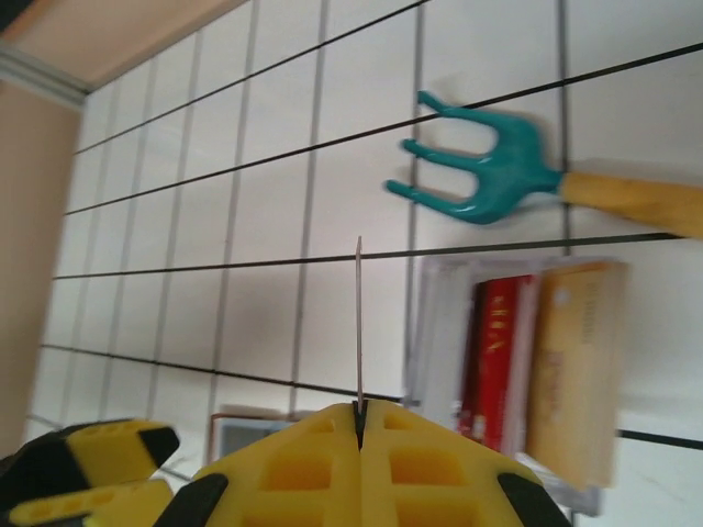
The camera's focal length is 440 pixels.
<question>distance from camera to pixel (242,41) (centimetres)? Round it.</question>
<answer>47 centimetres.</answer>
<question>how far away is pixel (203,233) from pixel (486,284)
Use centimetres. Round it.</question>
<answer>About 32 centimetres.</answer>
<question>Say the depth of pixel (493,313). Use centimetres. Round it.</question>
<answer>21 centimetres or so.</answer>
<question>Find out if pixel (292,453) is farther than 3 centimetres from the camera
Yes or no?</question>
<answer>Yes</answer>
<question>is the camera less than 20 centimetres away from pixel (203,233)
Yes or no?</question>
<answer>No</answer>
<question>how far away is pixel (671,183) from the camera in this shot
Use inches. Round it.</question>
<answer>Depth: 8 inches.</answer>
